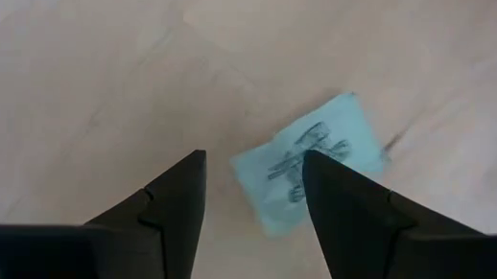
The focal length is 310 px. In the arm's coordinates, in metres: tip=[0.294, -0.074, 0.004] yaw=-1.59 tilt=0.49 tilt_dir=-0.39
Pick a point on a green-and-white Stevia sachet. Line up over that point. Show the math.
Green-and-white Stevia sachet: at (291, 147)
Going straight down, the gripper lands at: (230, 159)
Gap right in the picture ≈ 0.027 m
Gap up in the picture ≈ 0.005 m
Picture right, in the arm's axes = (cos(yaw), sin(yaw)) = (cos(-1.59), sin(-1.59)) = (-0.019, -1.000)
Picture up, in the arm's axes = (-sin(yaw), cos(yaw)) = (1.000, -0.019)
Move = gap right × picture right + gap up × picture up = 0.027 × (-0.019, -1.000) + 0.005 × (1.000, -0.019) = (0.004, -0.027) m
Goal = tip + move = (0.294, -0.074) + (0.004, -0.027) = (0.298, -0.101) m
Distance to move = √(0.004² + (-0.027)²) = 0.027 m
Lined up to begin with (within 0.02 m)? 0.027 ≥ 0.02, so no
